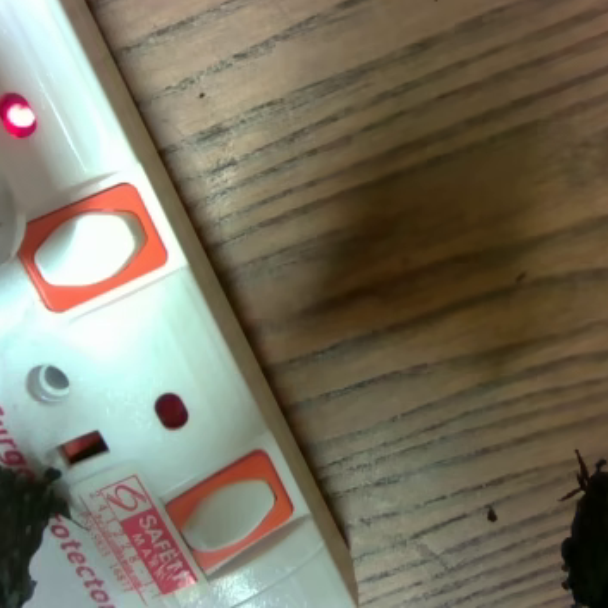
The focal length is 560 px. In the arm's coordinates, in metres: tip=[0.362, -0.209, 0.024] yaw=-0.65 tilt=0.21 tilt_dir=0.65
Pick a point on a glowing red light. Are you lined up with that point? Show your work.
Glowing red light: at (16, 114)
Going straight down, the gripper lands at: (305, 430)
Offset right in the image ~ -0.046 m
Offset up in the image ~ 0.063 m
Image right, in the arm's axes = (cos(yaw), sin(yaw)) = (cos(-0.65), sin(-0.65)) = (0.796, -0.605)
Image up, in the arm's axes = (-sin(yaw), cos(yaw)) = (0.605, 0.796)
Move = offset right * image right + offset up * image up = -0.046 * (0.796, -0.605) + 0.063 * (0.605, 0.796) = (0.001, 0.078) m
Target = tip + move = (0.362, -0.209) + (0.001, 0.078) = (0.363, -0.131) m
Distance to move = sqrt(0.001**2 + 0.078**2) = 0.078 m
Lined up (within 0.02 m)? 0.078 >= 0.02, so no
